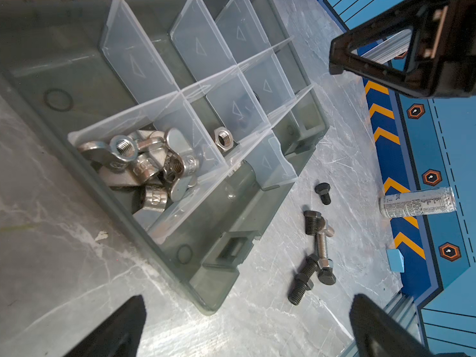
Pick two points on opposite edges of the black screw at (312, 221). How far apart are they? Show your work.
Physical size ≈ 3.4 cm
Edge pixels: (312, 211), (312, 235)
Size in the image = 235 − 211 = 24 px
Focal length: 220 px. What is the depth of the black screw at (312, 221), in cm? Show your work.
Depth = focal length × physical size / size in the image = 220 × 3.4 / 24 = 31.2 cm
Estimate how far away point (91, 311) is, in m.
0.143
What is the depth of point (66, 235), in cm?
14.1
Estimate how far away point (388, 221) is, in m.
0.616
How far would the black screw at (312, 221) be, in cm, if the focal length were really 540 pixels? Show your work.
Depth = focal length × physical size / size in the image = 540 × 3.4 / 24 = 76.5 cm
